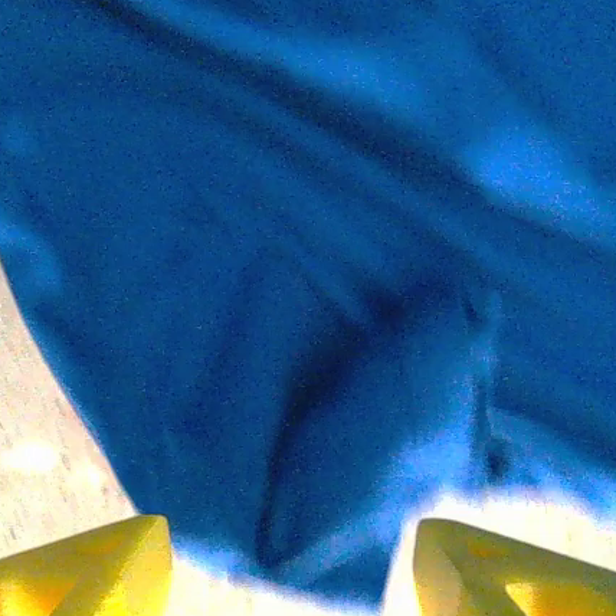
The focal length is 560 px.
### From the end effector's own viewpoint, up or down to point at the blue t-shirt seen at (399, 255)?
It's up.

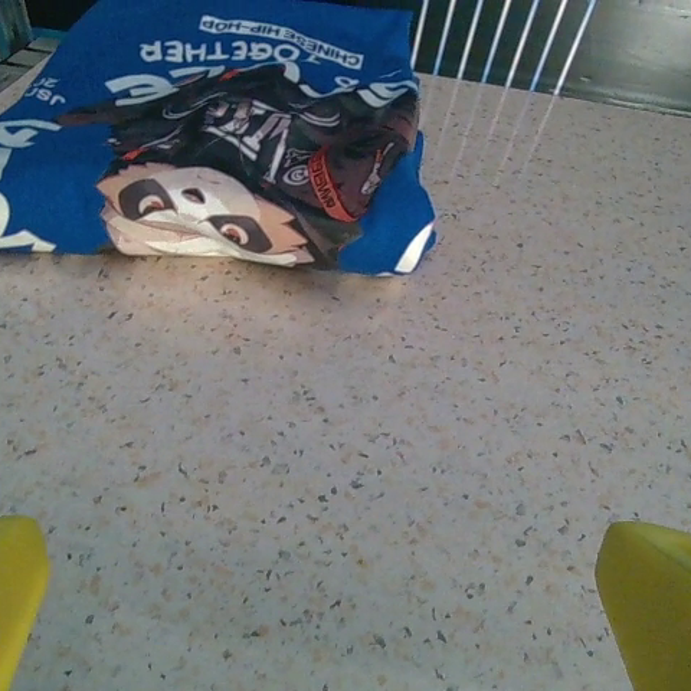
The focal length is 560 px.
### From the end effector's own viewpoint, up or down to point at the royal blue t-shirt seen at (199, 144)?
It's up.

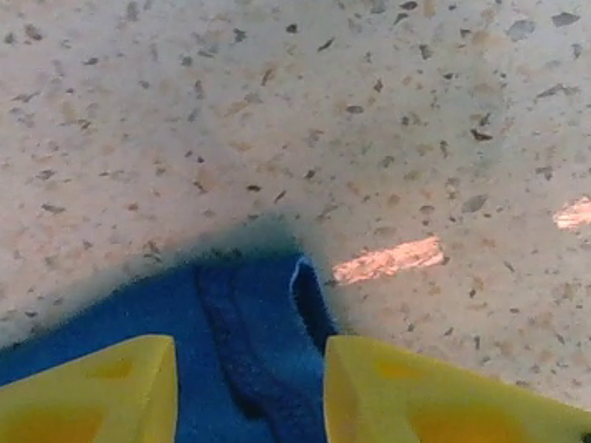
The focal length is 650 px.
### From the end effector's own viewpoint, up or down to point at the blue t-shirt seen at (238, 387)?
It's down.

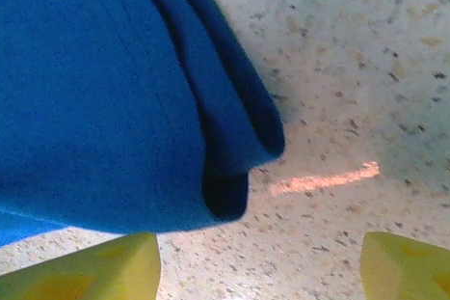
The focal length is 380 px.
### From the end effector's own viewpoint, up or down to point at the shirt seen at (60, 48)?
It's up.

